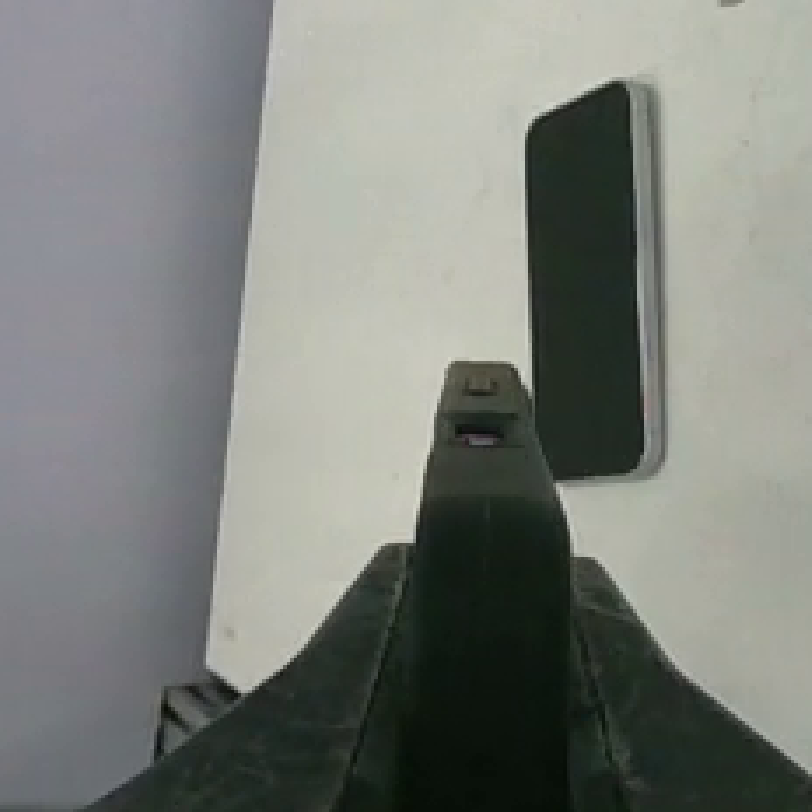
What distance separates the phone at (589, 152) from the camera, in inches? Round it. 20 inches
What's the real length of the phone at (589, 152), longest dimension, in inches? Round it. 6 inches
